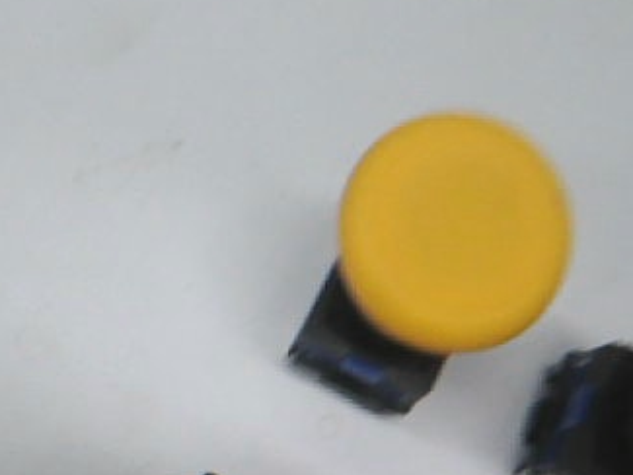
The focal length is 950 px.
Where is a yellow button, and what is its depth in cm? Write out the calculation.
Position in the image: (456, 219)
Opposite edges: (456, 113), (456, 351)
Apparent span = 351 - 113 = 238 px
Physical span ~ 3.8 cm
Depth = focal length * physical span / apparent span = 950 * 3.8 / 238 = 15.2 cm
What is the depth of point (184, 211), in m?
0.221
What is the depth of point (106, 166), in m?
0.220
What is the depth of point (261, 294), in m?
0.221
